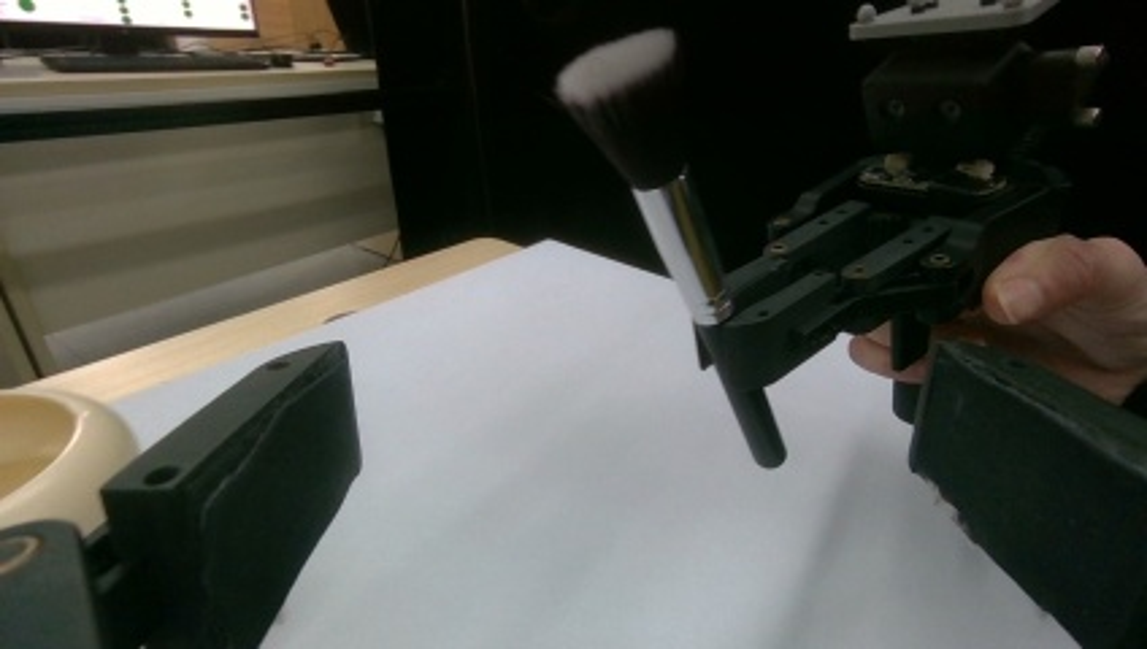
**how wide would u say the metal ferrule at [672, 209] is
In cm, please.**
1.2

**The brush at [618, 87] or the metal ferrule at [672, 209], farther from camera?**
metal ferrule

